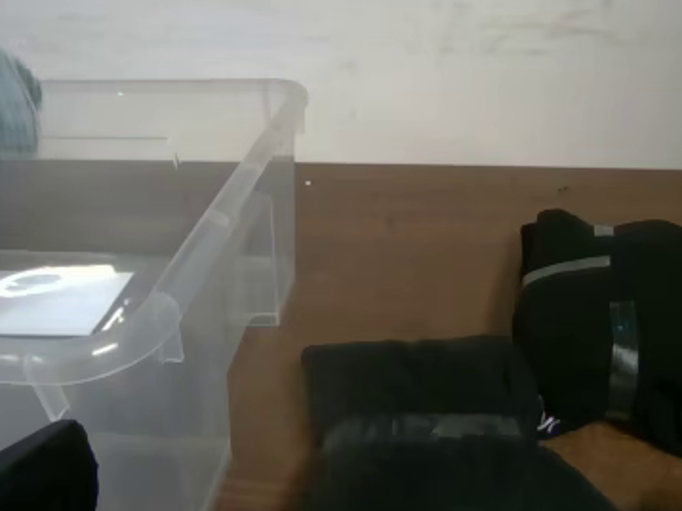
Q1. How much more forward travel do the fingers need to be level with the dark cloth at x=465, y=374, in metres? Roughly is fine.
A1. 0.18 metres forward.

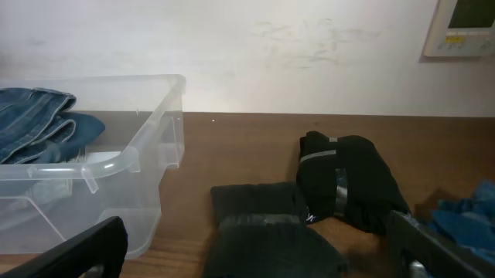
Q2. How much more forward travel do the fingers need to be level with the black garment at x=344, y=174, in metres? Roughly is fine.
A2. 0.20 metres forward.

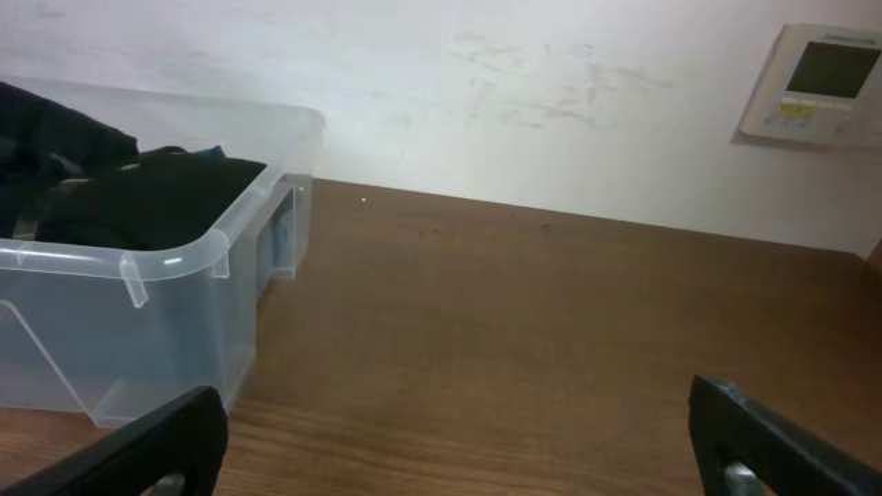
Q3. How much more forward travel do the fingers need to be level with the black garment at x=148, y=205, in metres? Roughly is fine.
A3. 0.18 metres forward.

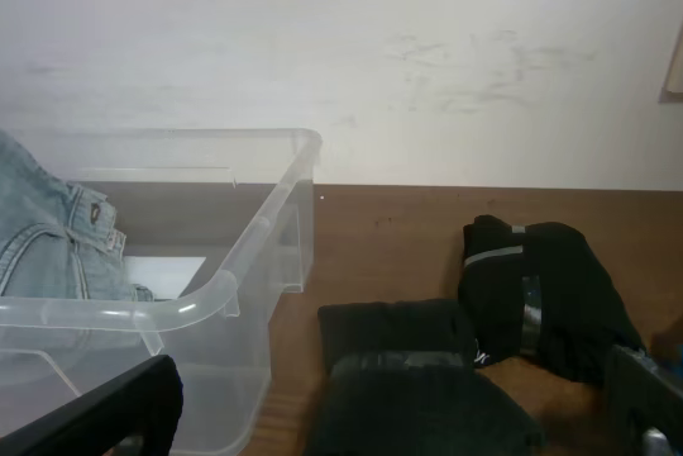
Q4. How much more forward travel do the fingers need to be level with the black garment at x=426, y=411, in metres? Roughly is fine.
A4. 0.10 metres forward.

